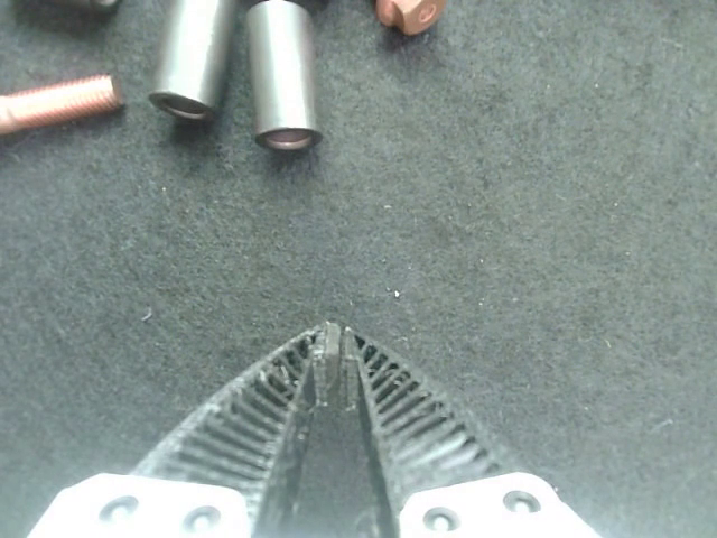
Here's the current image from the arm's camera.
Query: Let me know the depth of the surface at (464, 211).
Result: roughly 15.3 centimetres
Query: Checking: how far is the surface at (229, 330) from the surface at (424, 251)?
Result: roughly 6.3 centimetres
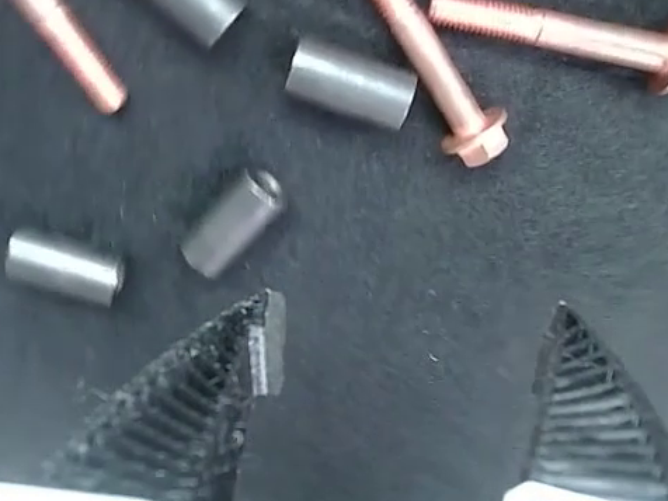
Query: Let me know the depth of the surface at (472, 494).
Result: roughly 26.8 centimetres
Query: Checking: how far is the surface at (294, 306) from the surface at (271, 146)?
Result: roughly 6.0 centimetres
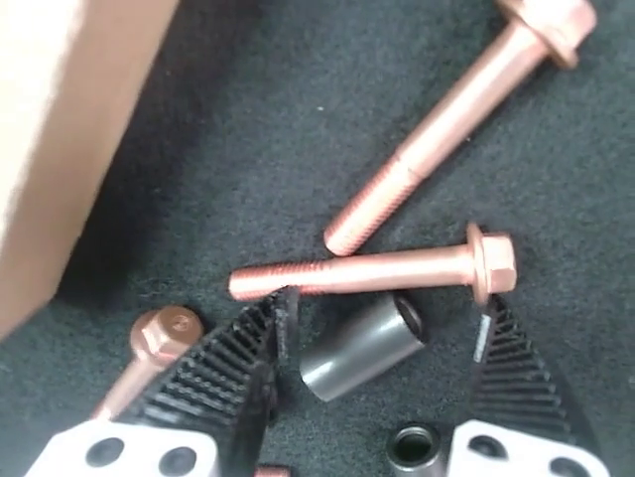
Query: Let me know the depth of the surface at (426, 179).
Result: roughly 12.1 centimetres
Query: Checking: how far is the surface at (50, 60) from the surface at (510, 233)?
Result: roughly 11.4 centimetres
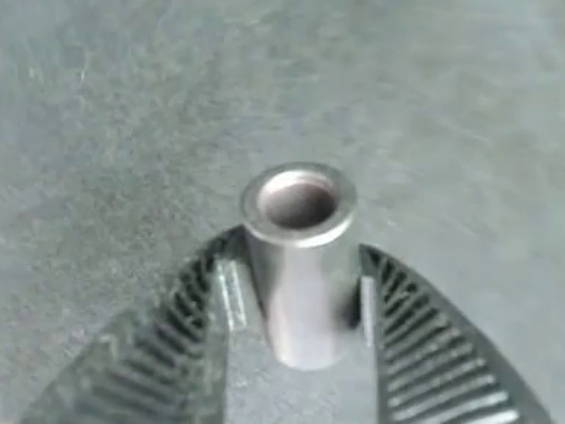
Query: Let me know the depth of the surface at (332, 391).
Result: roughly 23.0 centimetres
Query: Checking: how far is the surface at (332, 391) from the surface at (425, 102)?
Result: roughly 10.6 centimetres
